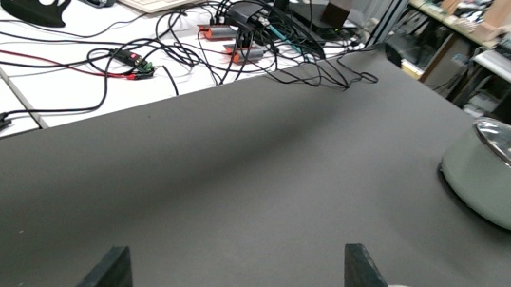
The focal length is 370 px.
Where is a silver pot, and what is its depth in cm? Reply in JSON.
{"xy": [504, 170], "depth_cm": 71.2}
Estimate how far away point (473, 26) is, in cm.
246.1
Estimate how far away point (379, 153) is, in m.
0.832
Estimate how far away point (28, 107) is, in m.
0.560
